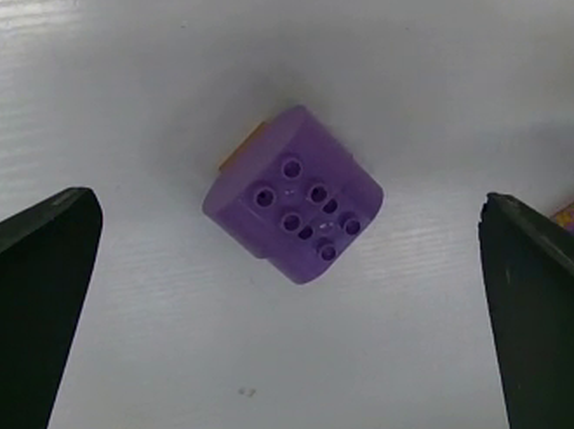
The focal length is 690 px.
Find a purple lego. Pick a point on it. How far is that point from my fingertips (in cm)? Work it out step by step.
Where the fingertips would meet: pixel (278, 207), depth ≈ 14.9 cm
Purple lego: pixel (293, 195), depth ≈ 28.0 cm
Forward = object depth - fingertip depth = 28.0 - 14.9 = 13.1 cm
Right of the fingertips ≈ 0.1 cm
Down from the fingertips ≈ 1.0 cm
Straight-line distance = √(forward² + right² + down²) = √(13.1² + 0.1² + 1.0²) = 13.1 cm
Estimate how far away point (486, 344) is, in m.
0.383
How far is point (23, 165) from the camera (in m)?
0.293
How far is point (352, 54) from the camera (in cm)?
32.6
